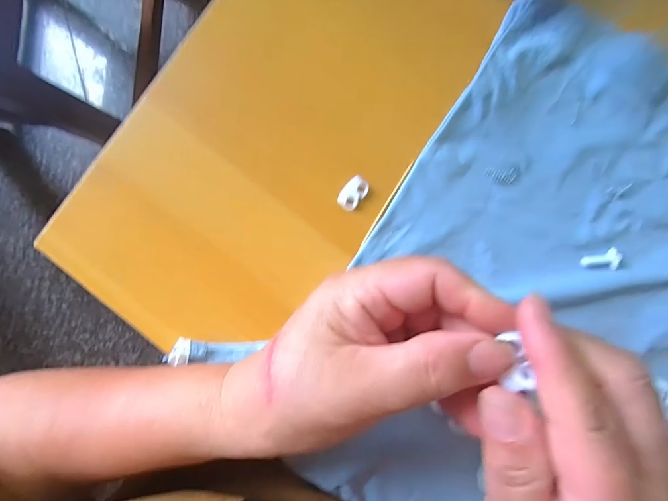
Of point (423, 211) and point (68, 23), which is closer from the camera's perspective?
point (423, 211)

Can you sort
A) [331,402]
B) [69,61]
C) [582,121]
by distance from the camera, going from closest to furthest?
1. [331,402]
2. [582,121]
3. [69,61]

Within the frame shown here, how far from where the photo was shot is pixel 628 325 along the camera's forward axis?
0.700ft

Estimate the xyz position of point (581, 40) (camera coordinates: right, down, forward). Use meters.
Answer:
(0.142, -0.120, 0.211)

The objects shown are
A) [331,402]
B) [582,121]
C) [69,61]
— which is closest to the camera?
[331,402]

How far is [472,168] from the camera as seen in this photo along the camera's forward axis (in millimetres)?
218

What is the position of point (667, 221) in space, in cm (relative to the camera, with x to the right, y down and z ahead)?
(19.3, -1.7, 21.3)

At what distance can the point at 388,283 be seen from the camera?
14.3cm

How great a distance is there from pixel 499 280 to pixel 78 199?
0.865 ft

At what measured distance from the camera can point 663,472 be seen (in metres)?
0.120

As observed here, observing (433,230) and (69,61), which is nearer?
(433,230)

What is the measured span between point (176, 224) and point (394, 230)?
136 mm

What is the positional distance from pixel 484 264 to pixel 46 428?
0.247m

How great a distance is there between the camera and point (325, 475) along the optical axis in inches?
8.70

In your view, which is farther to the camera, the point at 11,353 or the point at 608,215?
the point at 11,353

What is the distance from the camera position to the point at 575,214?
0.709ft

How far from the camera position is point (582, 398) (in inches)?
4.62

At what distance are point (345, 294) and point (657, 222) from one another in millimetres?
198

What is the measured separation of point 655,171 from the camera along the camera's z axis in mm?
214

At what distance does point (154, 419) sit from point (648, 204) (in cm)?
28.8

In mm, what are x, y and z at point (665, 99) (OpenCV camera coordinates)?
(189, -86, 209)

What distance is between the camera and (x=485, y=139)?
0.216 metres

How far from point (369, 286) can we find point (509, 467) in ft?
0.260
